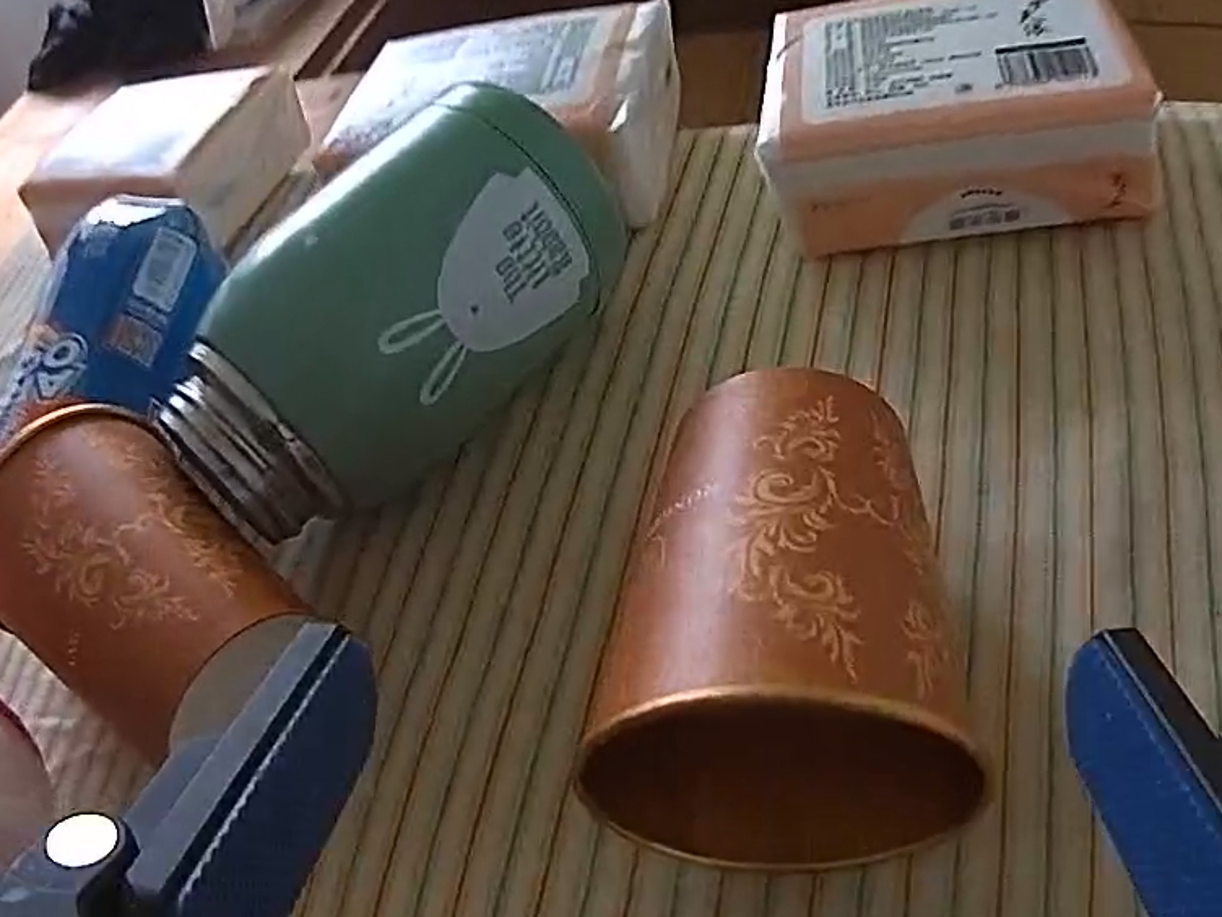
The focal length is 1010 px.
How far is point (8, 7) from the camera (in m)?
1.834
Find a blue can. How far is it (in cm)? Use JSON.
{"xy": [117, 295], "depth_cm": 25.9}
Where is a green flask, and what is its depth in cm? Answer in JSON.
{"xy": [421, 308], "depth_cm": 22.9}
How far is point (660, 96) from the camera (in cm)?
34.0
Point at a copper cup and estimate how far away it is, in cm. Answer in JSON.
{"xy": [787, 620], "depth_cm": 15.3}
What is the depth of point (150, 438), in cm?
23.3
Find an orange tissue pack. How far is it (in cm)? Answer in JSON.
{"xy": [962, 104], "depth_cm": 26.5}
